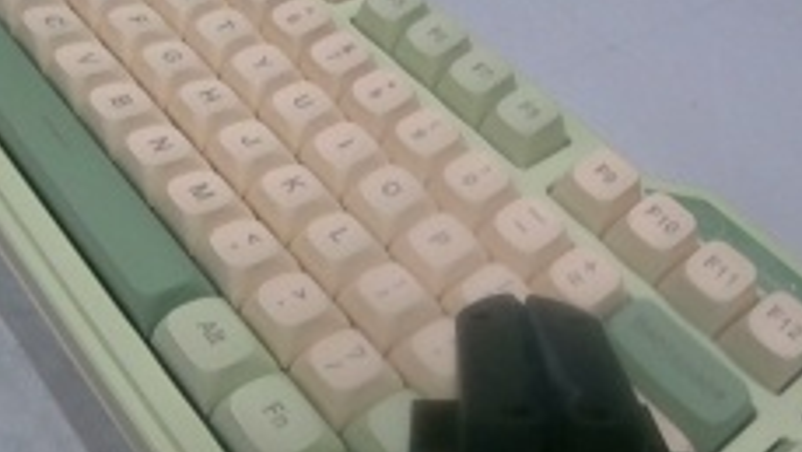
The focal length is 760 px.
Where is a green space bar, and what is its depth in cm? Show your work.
Position in the image: (131, 250)
Endpoints: (34, 184), (93, 140)
Span in pixels = √((93 − 34)² + (184 − 140)²) = 74 px
True span ≈ 1.7 cm
Depth = focal length × true span / span in pixels = 760 × 1.7 / 74 = 17.5 cm
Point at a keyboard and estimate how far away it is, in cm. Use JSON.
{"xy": [260, 166], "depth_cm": 18.6}
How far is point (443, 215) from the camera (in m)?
0.182
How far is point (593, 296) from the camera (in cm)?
17.3
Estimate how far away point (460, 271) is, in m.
0.177
